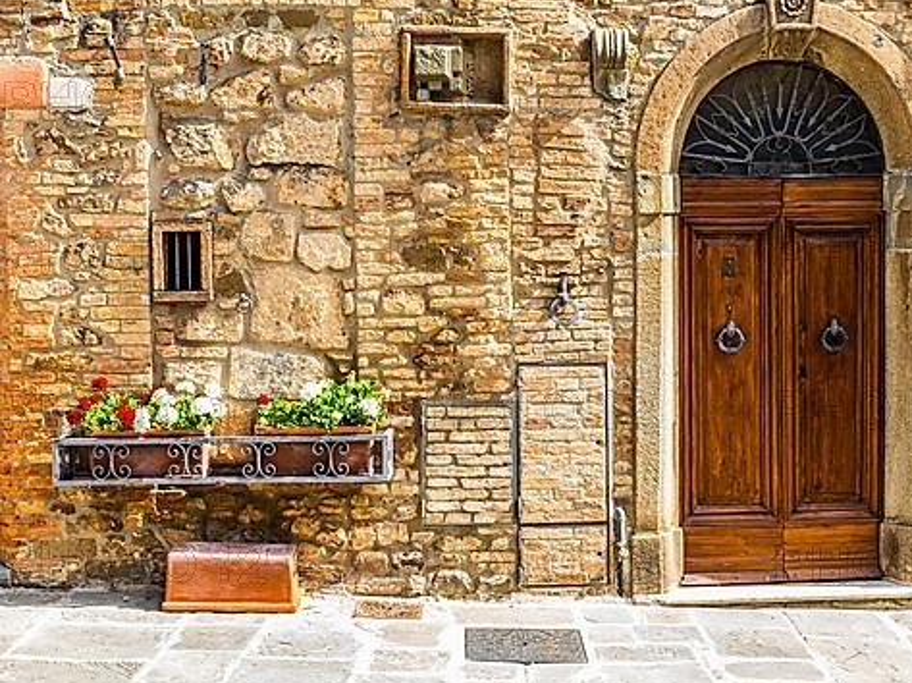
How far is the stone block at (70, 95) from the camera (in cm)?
628.9
